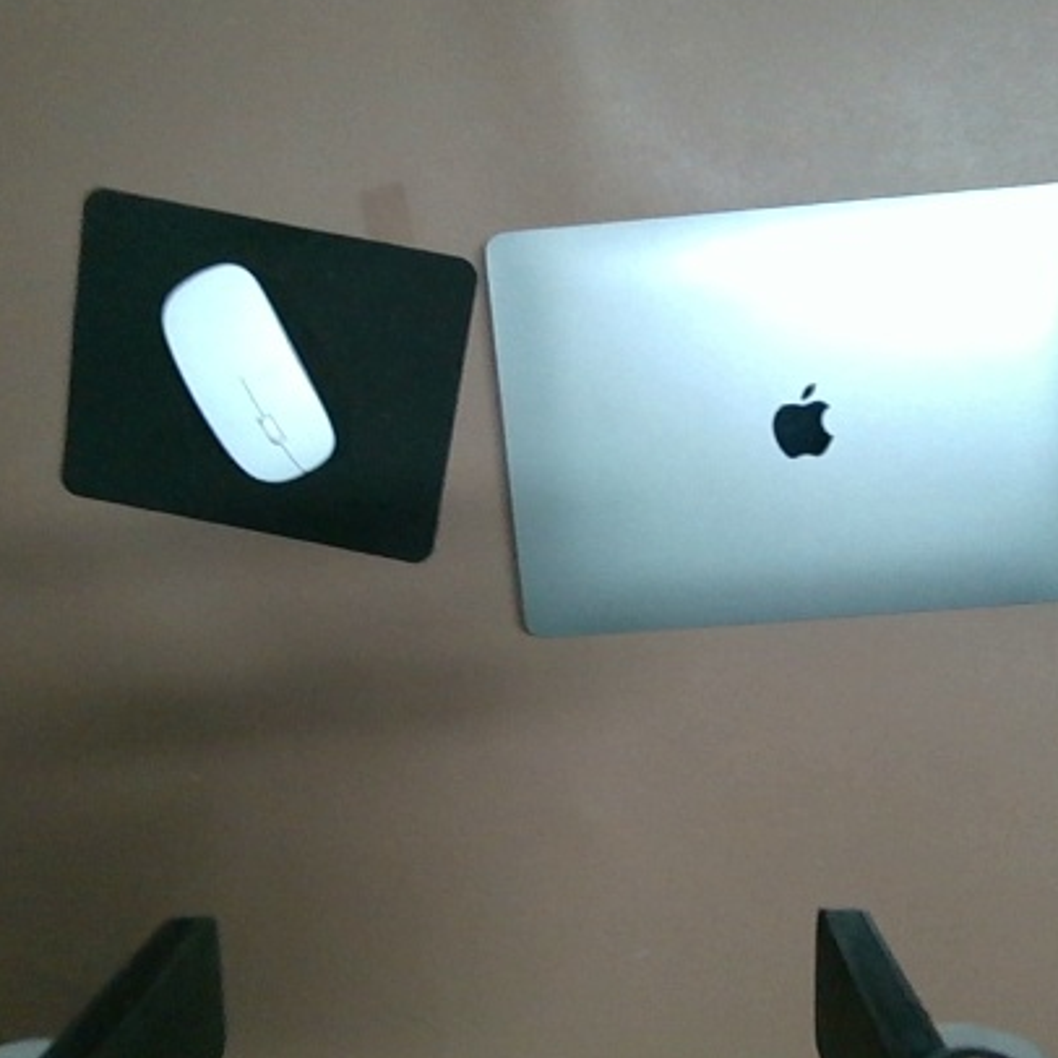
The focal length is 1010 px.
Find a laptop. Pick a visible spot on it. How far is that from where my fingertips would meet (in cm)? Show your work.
Where the fingertips would meet: at (523, 934), depth ≈ 16.4 cm
Laptop: at (783, 413), depth ≈ 51.6 cm
Forward = object depth - fingertip depth = 51.6 - 16.4 = 35.2 cm
Right of the fingertips ≈ 11.0 cm
Down from the fingertips ≈ -13.4 cm
Distance = √(forward² + right² + down²) = √(35.2² + 11.0² + (-13.4)²) = 39.2 cm
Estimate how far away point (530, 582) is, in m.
0.54
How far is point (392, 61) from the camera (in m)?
0.49
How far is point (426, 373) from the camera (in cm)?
52.6
